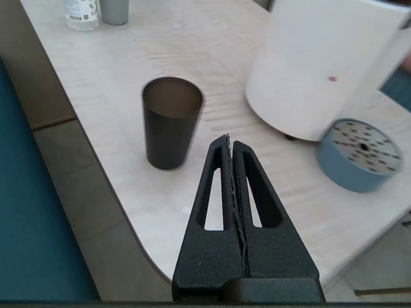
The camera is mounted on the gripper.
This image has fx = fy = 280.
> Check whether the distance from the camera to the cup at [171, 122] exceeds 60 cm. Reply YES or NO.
NO
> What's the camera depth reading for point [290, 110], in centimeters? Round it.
46 cm
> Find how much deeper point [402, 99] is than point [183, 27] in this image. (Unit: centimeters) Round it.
51 cm
